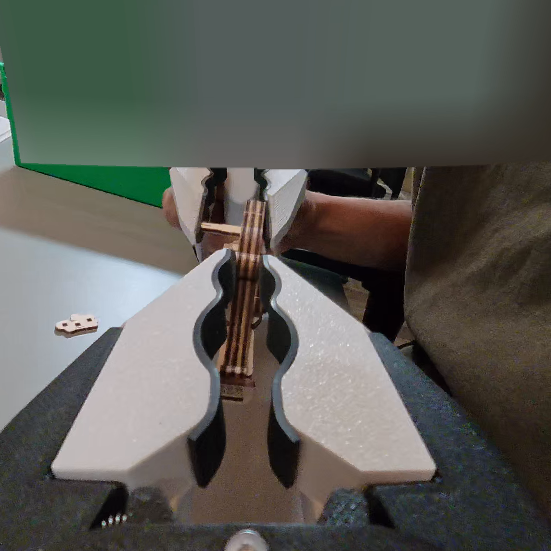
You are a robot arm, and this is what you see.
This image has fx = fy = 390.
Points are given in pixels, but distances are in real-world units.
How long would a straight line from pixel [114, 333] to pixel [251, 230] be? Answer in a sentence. The distance of pixel [114, 333] from pixel [251, 230] is about 80 millimetres.
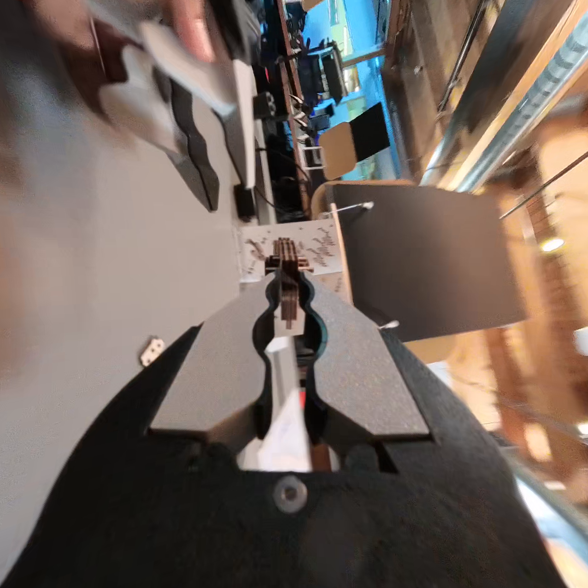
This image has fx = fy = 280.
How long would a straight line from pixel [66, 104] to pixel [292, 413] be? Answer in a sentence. The distance of pixel [66, 104] from pixel [292, 413] is about 586 millimetres.
